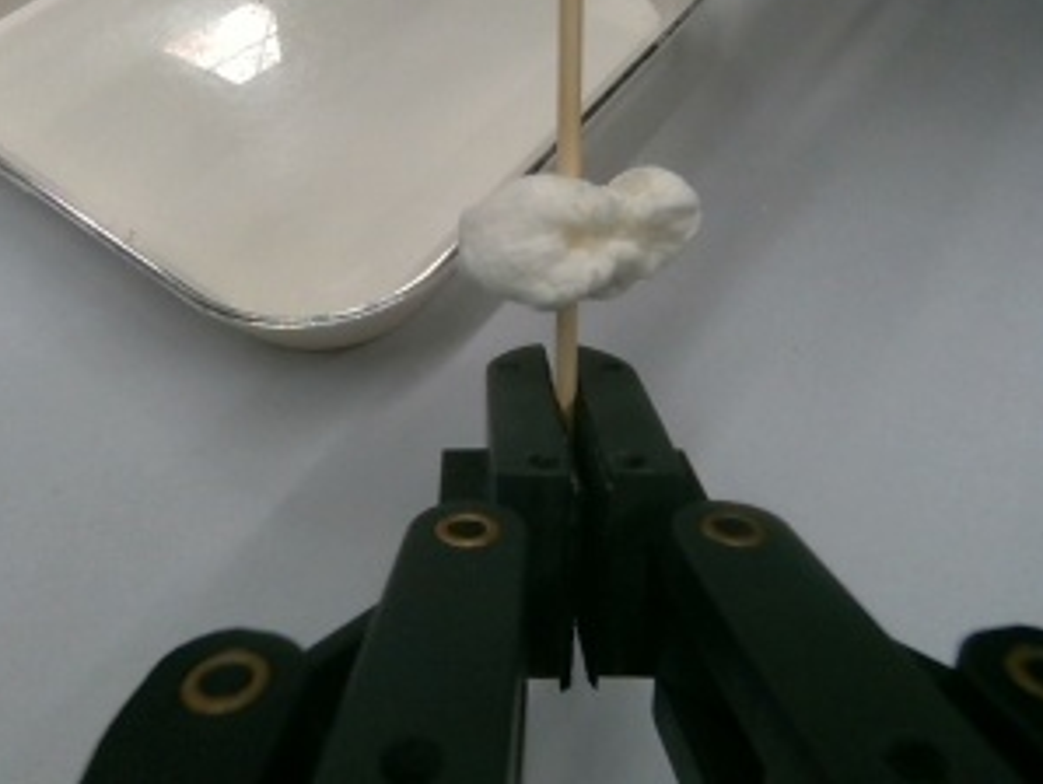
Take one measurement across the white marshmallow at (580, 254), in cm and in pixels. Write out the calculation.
Real size ≈ 1.2 cm
Edges: (576, 180), (583, 295)
Apparent size = √((583 - 576)² + (295 - 180)²) = 115 px
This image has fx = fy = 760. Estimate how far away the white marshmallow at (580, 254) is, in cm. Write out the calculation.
Distance from the camera = focal length × real size / apparent size = 760 × 1.2 / 115 = 7.9 cm
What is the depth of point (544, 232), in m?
0.079
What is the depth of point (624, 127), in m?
0.173
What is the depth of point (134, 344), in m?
0.141
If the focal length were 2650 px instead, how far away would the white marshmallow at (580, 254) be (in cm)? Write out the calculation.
Distance from the camera = focal length × real size / apparent size = 2650 × 1.2 / 115 = 27.7 cm
